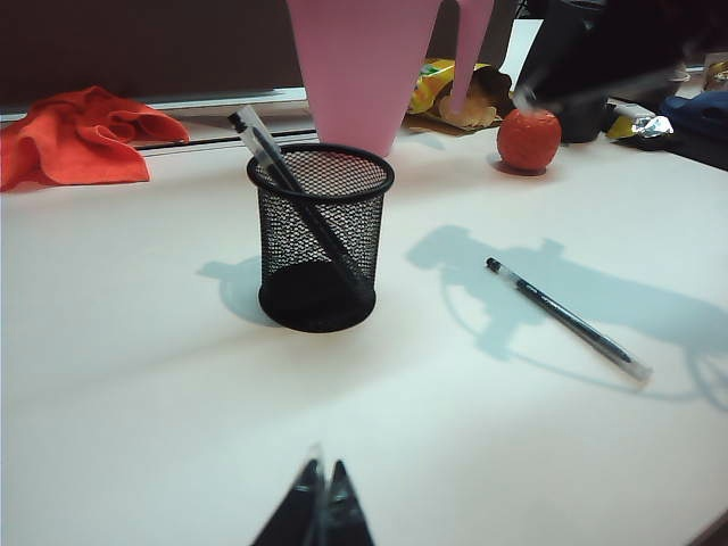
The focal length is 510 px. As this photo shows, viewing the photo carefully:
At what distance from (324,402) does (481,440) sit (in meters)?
0.09

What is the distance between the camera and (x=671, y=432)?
29.3cm

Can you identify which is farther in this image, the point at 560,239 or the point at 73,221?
the point at 560,239

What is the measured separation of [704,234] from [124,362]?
1.717ft

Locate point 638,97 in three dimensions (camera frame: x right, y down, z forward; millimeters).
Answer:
(430, -288, 843)

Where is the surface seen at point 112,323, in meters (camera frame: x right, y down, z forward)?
(-0.165, 0.031, 0.328)

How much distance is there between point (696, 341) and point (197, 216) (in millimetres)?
403

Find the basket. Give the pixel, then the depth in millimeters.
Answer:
(322,239), 306 millimeters

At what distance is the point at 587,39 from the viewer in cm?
29.3

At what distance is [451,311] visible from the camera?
14.57 inches

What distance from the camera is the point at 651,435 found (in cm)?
29.0

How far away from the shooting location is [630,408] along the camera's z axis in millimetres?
305

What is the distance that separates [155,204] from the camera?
0.46 metres

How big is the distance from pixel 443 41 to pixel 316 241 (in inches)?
26.59

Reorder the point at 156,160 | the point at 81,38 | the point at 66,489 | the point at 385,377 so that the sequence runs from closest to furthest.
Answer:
1. the point at 66,489
2. the point at 385,377
3. the point at 156,160
4. the point at 81,38

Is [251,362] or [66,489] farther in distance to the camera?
[251,362]

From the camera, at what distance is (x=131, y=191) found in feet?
1.57

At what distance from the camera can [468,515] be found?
0.24 meters
